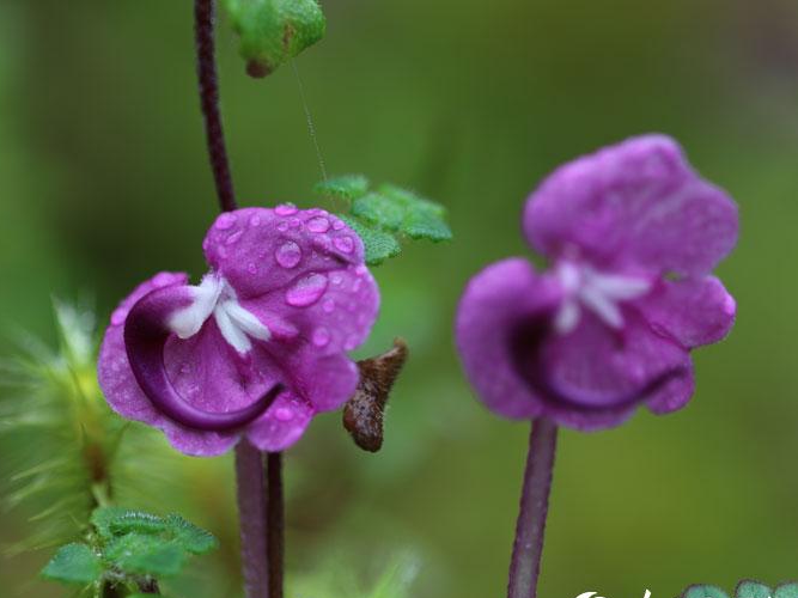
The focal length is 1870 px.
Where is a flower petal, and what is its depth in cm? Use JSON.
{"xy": [633, 209], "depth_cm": 13.1}
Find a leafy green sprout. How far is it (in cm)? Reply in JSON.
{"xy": [385, 215], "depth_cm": 14.4}
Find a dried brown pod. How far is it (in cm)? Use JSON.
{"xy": [373, 396], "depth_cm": 14.2}
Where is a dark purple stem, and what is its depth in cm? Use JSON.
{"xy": [530, 537], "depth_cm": 14.3}
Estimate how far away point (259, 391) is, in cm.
14.0
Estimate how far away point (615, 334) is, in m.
0.134
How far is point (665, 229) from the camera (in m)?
0.132
